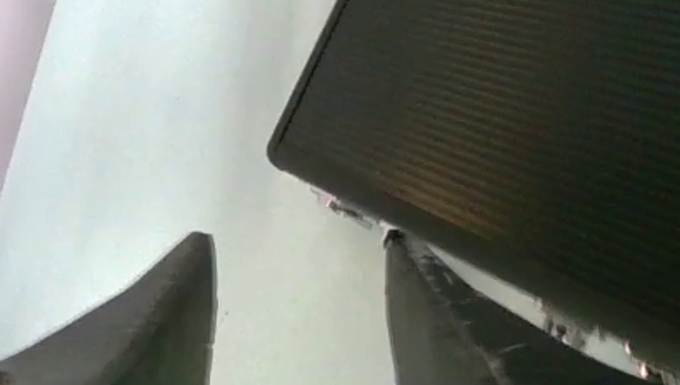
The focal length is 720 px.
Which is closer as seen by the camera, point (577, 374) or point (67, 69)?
point (577, 374)

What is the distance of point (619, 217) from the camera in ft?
0.937

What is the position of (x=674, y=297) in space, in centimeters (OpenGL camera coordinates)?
(11.9, -3.7, -26.4)

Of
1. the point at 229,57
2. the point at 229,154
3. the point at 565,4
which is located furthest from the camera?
the point at 229,57

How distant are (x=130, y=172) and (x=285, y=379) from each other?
0.278m

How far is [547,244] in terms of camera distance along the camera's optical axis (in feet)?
0.987

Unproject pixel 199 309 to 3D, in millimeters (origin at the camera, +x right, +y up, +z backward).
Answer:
(-26, -21, -131)

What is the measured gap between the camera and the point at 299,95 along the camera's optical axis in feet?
1.402

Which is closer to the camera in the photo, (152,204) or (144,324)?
(144,324)

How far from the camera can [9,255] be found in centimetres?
75.1

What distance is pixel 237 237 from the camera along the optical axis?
1.714 ft

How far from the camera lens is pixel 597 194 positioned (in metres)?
0.293

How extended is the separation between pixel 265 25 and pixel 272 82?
0.059 meters

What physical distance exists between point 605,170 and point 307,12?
0.315 metres

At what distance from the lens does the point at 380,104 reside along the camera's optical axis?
384mm

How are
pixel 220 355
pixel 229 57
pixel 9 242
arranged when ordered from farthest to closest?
pixel 9 242, pixel 229 57, pixel 220 355

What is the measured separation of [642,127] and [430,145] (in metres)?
0.100

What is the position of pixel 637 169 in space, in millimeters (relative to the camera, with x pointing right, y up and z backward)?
(116, 9, -286)

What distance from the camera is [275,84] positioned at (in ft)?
1.794

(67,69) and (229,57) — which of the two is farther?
(67,69)

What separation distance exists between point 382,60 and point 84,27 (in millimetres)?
533

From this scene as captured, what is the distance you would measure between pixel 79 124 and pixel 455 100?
1.669ft

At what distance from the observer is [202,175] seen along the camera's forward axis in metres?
0.570
